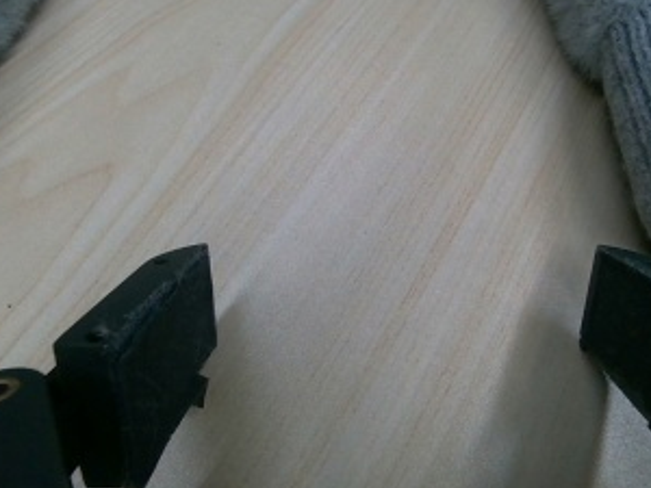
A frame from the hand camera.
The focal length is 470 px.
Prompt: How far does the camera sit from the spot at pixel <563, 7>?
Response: 14 cm

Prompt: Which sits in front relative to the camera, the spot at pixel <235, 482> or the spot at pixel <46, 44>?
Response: The spot at pixel <235, 482>

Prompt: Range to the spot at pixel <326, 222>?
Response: 12 cm

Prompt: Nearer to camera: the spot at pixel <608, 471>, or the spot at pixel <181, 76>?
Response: The spot at pixel <608, 471>

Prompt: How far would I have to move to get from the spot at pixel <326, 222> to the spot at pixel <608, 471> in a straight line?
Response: 8 cm

